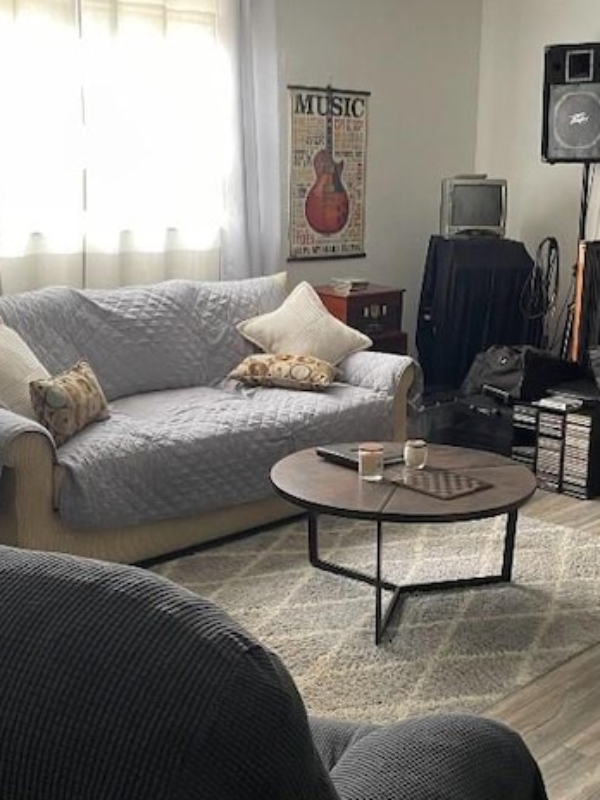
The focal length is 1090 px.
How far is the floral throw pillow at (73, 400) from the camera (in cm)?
369.7
